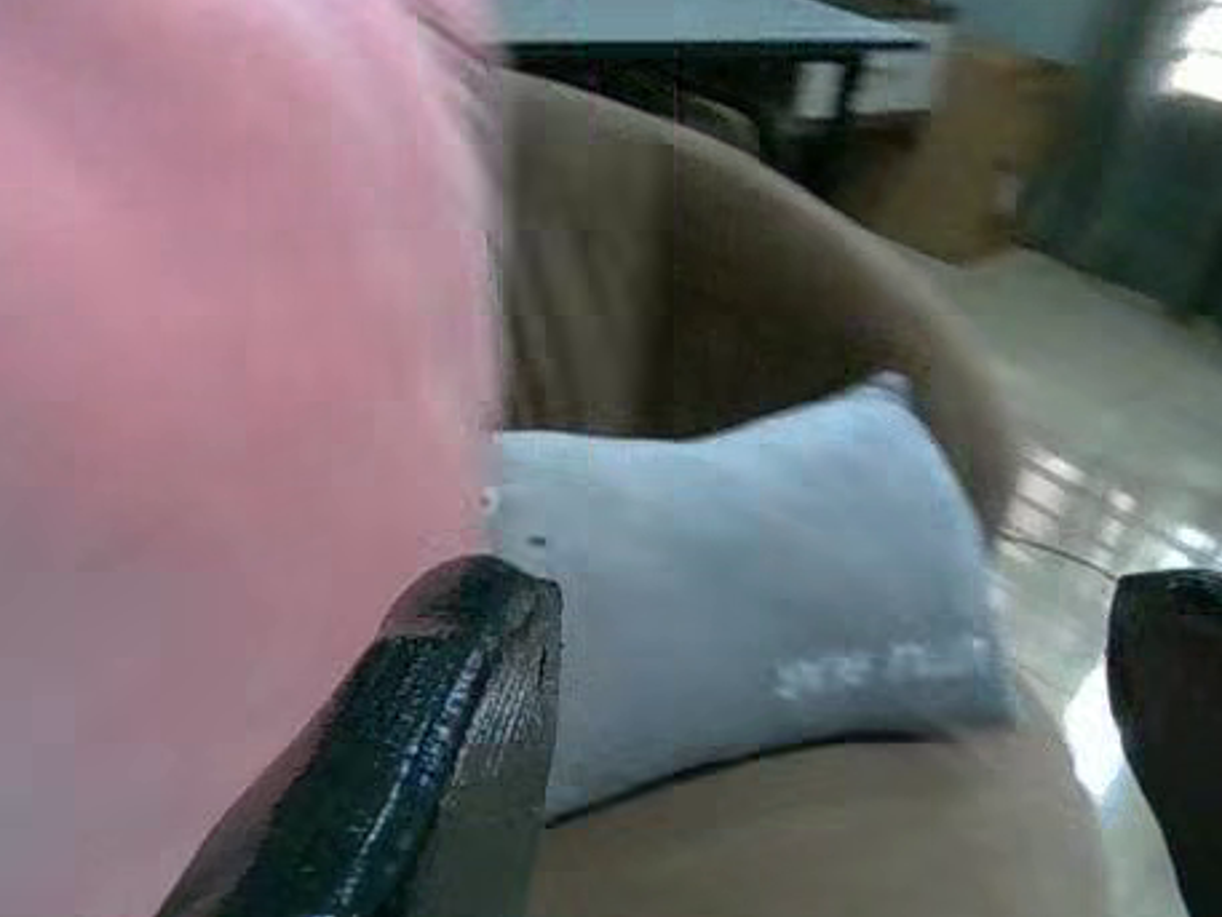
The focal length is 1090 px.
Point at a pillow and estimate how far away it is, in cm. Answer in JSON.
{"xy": [774, 581], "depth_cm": 61.4}
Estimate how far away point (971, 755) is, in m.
0.69
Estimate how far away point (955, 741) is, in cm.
68.9
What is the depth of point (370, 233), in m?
0.20
